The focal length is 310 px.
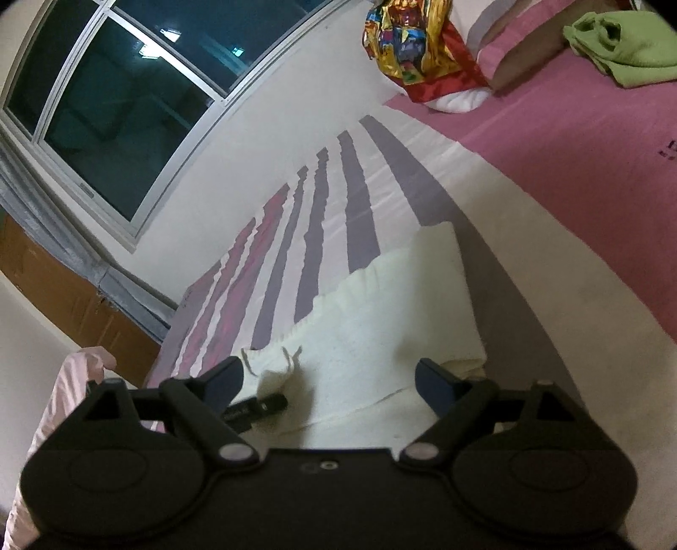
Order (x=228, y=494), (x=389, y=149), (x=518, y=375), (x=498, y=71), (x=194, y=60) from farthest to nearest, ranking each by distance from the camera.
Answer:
(x=194, y=60) > (x=389, y=149) > (x=498, y=71) > (x=518, y=375) > (x=228, y=494)

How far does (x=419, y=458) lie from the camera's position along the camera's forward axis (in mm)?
54

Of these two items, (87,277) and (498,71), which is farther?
(87,277)

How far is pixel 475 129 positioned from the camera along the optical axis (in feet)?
1.264

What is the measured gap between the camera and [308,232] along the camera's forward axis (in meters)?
0.623

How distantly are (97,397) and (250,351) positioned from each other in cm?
39.0

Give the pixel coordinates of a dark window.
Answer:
[113,109]

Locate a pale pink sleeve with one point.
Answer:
[68,394]

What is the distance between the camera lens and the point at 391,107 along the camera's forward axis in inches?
34.12

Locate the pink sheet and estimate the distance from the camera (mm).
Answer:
(571, 170), 211 mm

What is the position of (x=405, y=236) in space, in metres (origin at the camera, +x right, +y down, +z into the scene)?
(0.082, -0.057, 0.346)

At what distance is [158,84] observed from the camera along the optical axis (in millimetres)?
1006

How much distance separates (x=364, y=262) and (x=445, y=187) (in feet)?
0.444

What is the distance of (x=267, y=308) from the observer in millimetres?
525

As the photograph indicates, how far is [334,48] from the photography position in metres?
0.902

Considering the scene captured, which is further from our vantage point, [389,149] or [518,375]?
[389,149]

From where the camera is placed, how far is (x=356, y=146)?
81.2 cm

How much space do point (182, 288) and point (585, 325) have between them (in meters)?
1.630

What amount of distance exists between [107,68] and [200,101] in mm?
584

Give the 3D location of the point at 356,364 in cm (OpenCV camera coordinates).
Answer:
(2.1, 6.8, 27.1)
